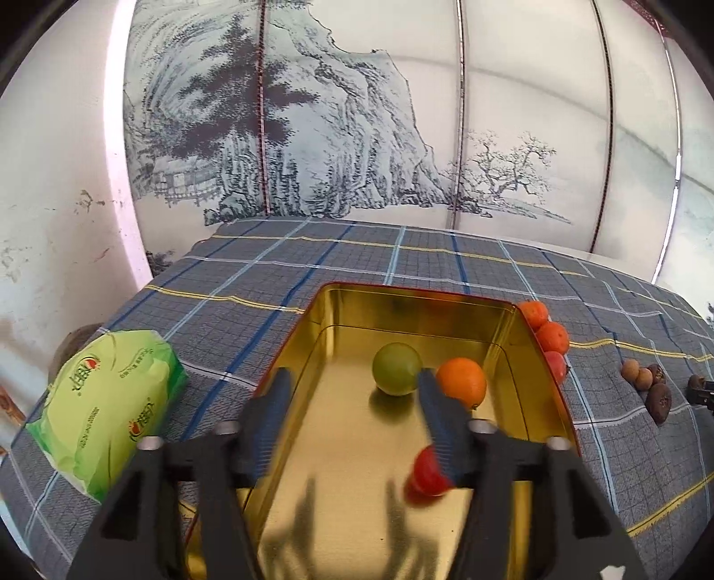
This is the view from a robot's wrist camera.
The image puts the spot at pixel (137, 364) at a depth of 0.14 m.
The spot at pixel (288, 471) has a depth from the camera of 0.14 m.
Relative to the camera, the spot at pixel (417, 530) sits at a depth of 0.11 m.
